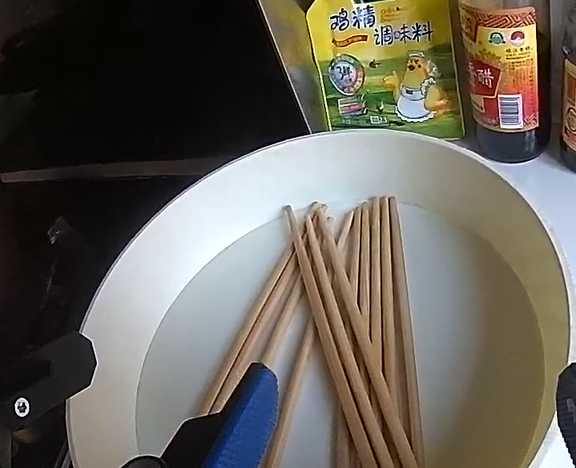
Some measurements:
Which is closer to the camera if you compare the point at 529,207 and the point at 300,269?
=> The closer one is the point at 529,207.
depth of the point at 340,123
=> Roughly 17.6 inches from the viewpoint.
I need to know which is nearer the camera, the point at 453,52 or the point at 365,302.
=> Looks like the point at 365,302.
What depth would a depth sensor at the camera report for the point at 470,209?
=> I'd say 11.5 inches.
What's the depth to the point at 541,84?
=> Approximately 12.1 inches.
